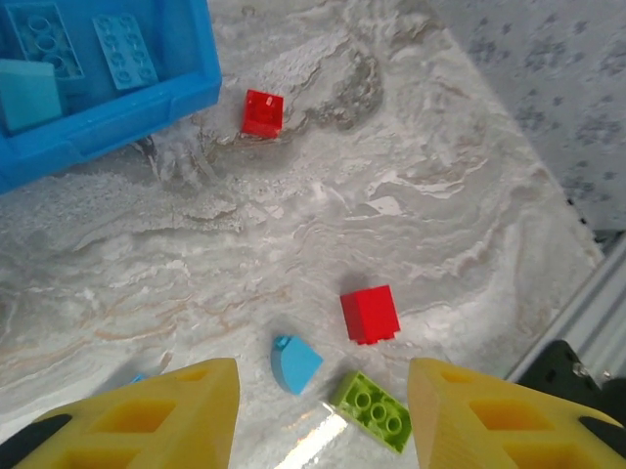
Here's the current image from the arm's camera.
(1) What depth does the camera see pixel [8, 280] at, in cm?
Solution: 25.0 cm
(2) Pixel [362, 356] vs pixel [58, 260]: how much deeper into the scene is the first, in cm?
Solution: 5.9 cm
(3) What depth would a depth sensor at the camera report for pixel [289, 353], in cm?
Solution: 27.1 cm
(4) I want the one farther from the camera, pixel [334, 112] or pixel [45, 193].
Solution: pixel [334, 112]
